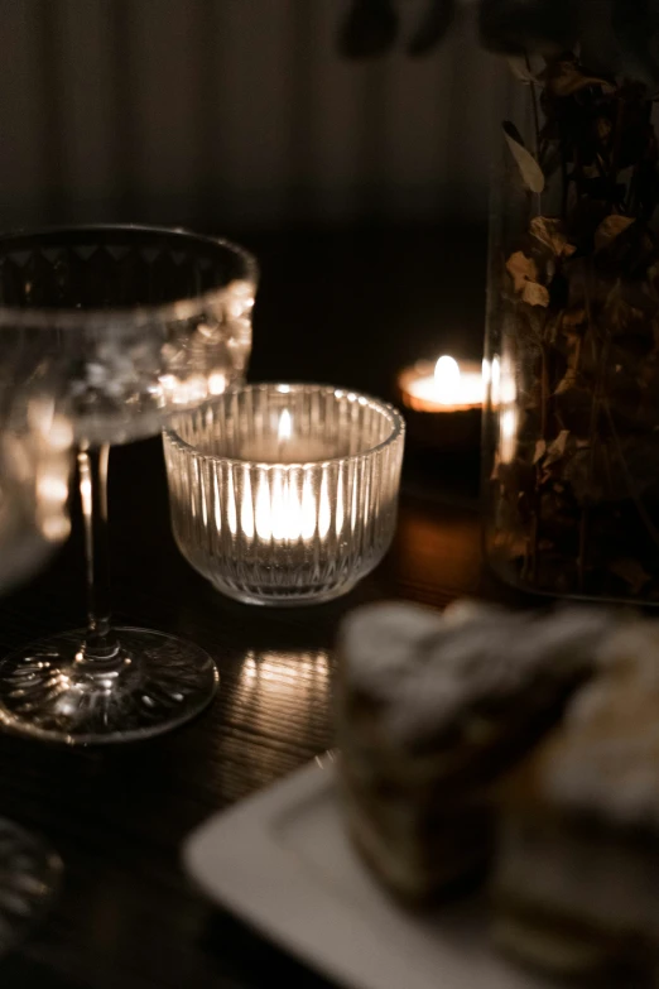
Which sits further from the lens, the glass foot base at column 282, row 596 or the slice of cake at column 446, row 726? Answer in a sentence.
Of the slice of cake at column 446, row 726 and the glass foot base at column 282, row 596, the one sitting further away is the glass foot base.

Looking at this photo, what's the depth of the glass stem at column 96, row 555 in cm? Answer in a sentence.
From the look of it, the glass stem at column 96, row 555 is 69.8 centimetres from the camera.

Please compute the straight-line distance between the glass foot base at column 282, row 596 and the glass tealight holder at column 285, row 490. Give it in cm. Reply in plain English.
Straight-line distance, the glass foot base at column 282, row 596 to the glass tealight holder at column 285, row 490: 4.0 centimetres.

